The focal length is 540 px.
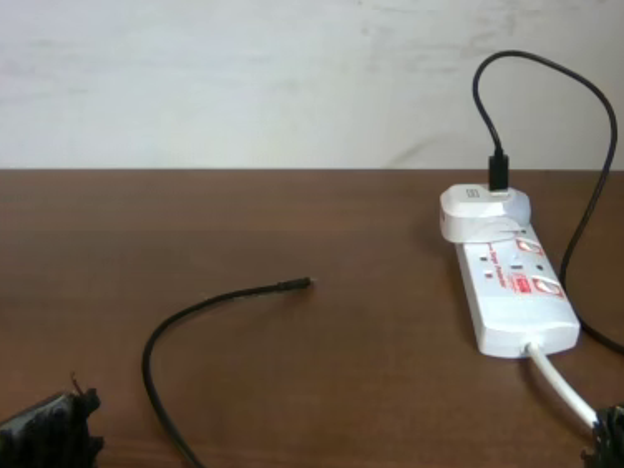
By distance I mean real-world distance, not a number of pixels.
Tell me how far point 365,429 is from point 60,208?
0.417 metres

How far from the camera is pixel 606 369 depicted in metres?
0.326

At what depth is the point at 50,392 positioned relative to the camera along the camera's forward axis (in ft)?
1.127

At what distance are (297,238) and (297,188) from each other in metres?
0.106

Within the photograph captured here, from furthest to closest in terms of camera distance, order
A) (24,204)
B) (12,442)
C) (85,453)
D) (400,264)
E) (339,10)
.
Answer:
1. (24,204)
2. (339,10)
3. (400,264)
4. (85,453)
5. (12,442)

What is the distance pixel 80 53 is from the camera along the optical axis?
1.949 ft

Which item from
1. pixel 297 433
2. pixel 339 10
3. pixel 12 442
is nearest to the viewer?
pixel 12 442

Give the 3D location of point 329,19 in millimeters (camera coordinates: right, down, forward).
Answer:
(19, -219, 545)

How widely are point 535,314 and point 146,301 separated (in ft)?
0.924

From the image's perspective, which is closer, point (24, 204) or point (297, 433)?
point (297, 433)

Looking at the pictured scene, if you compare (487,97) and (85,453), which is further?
(487,97)

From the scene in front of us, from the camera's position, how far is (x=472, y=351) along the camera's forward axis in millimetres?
349

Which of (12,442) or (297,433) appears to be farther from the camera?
(297,433)

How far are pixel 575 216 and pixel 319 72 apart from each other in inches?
11.73

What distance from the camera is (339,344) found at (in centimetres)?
36.3

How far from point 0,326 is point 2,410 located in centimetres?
9.1

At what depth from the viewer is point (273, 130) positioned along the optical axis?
0.612m

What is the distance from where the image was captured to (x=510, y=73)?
54.5cm

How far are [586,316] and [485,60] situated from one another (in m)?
0.293

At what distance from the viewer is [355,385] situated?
33.0 centimetres

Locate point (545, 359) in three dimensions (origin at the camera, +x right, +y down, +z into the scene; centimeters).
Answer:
(13.9, 7.5, 31.2)

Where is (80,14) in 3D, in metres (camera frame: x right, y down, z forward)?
(-0.240, -0.229, 0.573)

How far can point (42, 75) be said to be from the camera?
0.612 meters
